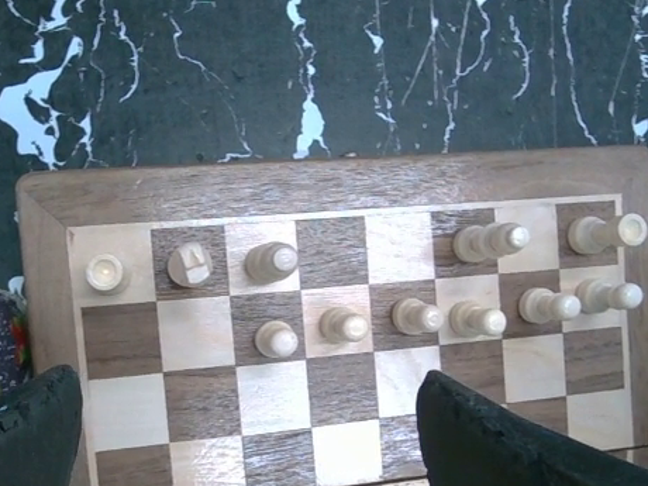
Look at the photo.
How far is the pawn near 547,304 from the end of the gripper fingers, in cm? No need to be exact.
18
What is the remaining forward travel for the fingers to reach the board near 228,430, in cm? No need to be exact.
4
